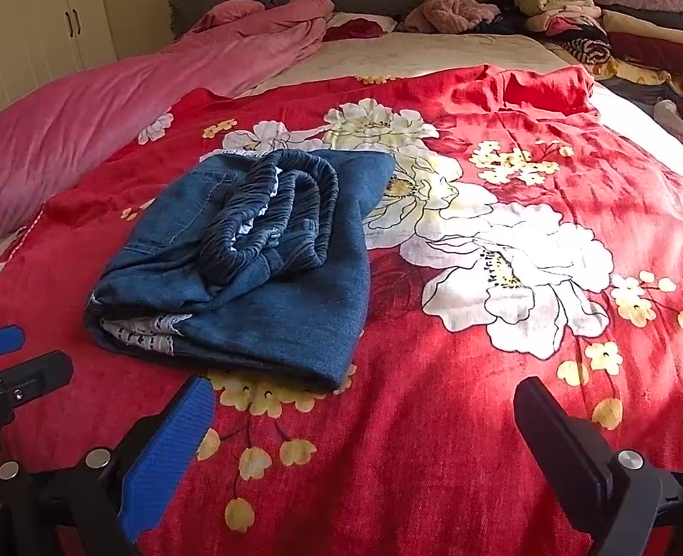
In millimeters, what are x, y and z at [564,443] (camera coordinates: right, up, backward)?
(53, -40, -71)

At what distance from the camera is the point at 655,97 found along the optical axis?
1.029 meters

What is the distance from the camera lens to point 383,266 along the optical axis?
0.779 feet

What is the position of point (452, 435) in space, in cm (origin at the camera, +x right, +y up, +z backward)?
(4.9, -7.1, -15.1)

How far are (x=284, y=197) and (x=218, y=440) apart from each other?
152 millimetres

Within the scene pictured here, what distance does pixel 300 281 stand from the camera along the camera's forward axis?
8.57 inches

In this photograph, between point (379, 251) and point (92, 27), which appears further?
point (92, 27)

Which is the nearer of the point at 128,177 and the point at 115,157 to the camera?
the point at 128,177

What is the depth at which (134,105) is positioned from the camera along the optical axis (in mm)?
591

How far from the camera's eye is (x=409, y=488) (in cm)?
13.8

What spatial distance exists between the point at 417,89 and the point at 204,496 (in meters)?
0.519

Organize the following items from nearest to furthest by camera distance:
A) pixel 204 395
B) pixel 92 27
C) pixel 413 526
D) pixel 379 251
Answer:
pixel 204 395
pixel 413 526
pixel 379 251
pixel 92 27

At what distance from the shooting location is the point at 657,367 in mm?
142

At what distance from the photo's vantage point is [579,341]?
172 millimetres

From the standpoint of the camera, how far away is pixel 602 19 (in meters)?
1.025

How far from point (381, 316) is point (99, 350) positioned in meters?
0.204

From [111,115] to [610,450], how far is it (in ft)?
2.580

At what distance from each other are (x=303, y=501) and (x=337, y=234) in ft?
0.510

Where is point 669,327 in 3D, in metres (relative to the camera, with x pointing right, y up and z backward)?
(0.194, -0.030, -0.155)

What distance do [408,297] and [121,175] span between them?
0.442 metres

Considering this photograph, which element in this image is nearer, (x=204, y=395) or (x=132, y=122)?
(x=204, y=395)

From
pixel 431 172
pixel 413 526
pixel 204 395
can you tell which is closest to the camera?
pixel 204 395

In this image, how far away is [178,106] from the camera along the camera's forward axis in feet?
2.125
